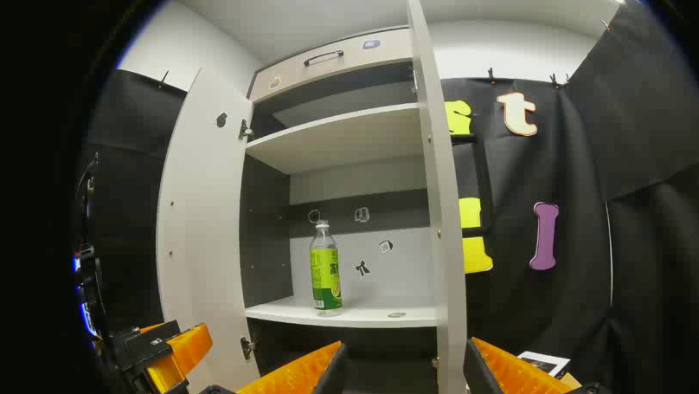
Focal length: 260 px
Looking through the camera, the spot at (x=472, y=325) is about 29 in away.
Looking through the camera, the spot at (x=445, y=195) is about 8 in away.
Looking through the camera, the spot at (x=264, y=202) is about 30 in away.
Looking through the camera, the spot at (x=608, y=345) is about 19 in away.
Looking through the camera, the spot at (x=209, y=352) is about 16 in away.
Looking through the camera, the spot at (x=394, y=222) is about 30 in away.
